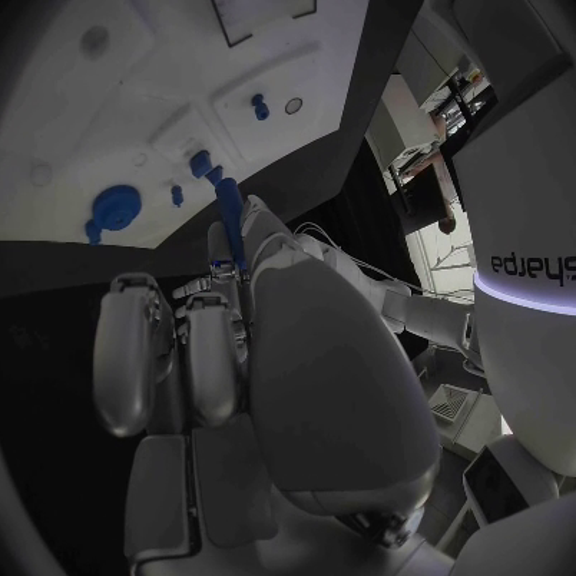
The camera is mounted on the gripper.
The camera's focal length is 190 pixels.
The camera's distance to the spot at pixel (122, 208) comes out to 16.5 centimeters.
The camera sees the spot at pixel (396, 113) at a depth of 101.1 centimeters.
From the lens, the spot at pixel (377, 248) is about 134.4 centimeters away.
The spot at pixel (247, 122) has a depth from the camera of 18.2 centimeters.
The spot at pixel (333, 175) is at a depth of 48.1 centimeters.
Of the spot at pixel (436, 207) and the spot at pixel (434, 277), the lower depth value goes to the spot at pixel (436, 207).
